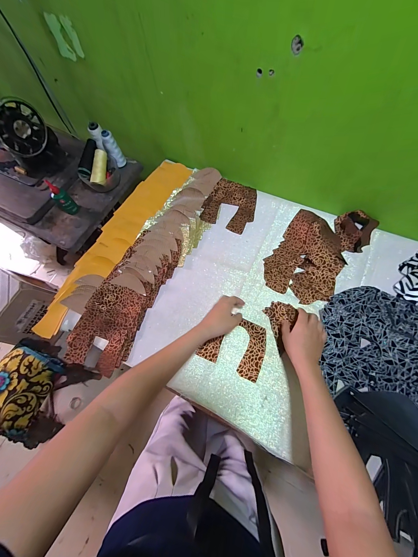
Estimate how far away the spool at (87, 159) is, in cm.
70.4
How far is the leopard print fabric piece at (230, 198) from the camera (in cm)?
66.9
